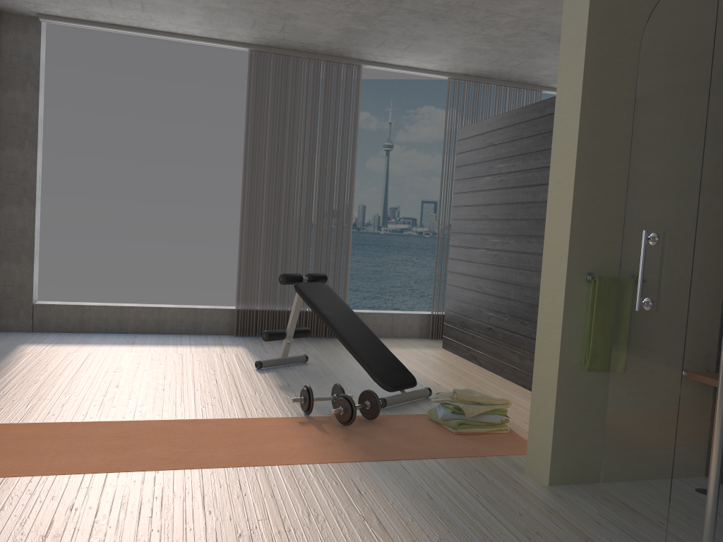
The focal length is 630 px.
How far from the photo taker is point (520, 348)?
4.78 m

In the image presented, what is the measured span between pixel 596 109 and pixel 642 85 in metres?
0.35

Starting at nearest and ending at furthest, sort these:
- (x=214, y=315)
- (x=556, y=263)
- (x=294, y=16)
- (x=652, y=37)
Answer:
(x=652, y=37) < (x=556, y=263) < (x=294, y=16) < (x=214, y=315)

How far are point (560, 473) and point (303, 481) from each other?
1163mm

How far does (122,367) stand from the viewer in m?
4.54

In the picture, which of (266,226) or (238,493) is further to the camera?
(266,226)

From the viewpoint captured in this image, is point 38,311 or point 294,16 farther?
point 38,311

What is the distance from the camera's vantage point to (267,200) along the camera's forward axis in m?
6.03

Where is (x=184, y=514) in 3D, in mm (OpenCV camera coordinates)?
(-660, 908, 2336)

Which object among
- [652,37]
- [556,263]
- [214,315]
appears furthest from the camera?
[214,315]

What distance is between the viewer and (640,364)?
234cm

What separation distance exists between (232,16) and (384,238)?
31024 millimetres

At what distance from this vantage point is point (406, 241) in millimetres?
35714

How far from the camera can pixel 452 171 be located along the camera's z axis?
257 inches

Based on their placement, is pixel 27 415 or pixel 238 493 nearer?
pixel 238 493

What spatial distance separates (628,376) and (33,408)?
10.0 ft

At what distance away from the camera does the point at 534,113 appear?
473 cm

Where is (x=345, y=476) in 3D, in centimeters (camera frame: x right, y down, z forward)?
(-7, 92, 280)

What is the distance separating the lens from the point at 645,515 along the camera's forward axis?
7.49 ft

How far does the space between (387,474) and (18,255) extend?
4.28 metres

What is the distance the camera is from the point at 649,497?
227 centimetres

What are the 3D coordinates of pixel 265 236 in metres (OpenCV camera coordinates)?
(-0.93, -0.33, 6.06)

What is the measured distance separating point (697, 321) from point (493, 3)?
10.3 feet
